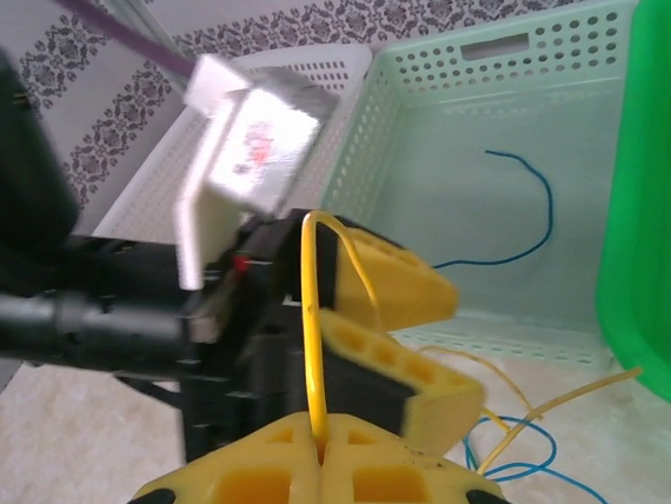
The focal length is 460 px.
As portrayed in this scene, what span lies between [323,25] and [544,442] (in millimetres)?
583

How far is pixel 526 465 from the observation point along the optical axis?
1.058ft

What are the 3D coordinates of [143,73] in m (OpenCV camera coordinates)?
(-0.343, -0.318, 0.817)

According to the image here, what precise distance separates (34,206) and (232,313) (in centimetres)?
7.2

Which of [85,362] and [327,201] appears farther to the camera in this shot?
[327,201]

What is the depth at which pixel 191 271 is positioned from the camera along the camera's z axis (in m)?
0.155

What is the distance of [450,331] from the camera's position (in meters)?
0.320

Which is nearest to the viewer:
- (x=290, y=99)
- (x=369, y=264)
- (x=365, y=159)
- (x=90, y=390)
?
(x=290, y=99)

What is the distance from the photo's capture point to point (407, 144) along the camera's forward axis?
0.548 metres

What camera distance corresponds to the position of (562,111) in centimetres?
47.5

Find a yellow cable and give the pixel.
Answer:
(312, 330)

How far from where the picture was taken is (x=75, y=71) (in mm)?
725

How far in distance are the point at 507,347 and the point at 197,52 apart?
741 millimetres

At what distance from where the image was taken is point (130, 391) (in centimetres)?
52.7

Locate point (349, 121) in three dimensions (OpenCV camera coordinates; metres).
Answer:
(0.014, -0.135, 0.484)

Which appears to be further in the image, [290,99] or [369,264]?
[369,264]

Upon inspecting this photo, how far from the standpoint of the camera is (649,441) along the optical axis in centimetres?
30.2

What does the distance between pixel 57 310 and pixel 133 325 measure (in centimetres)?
3.0
